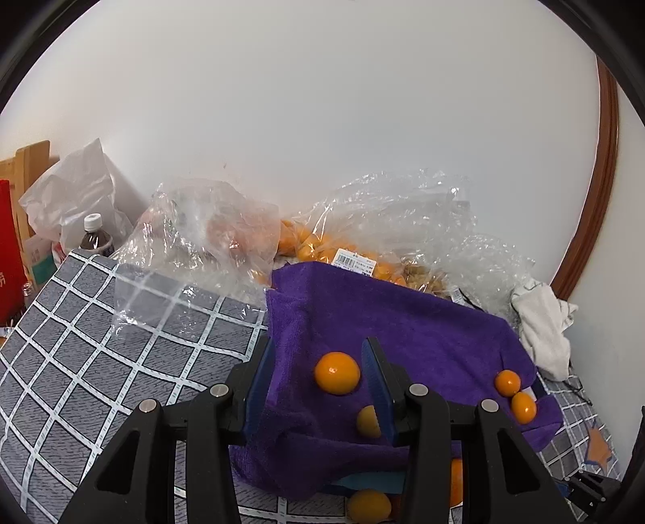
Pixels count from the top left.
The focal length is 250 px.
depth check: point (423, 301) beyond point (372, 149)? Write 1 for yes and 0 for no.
0
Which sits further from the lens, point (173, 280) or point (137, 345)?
Point (173, 280)
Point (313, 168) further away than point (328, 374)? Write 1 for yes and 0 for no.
1
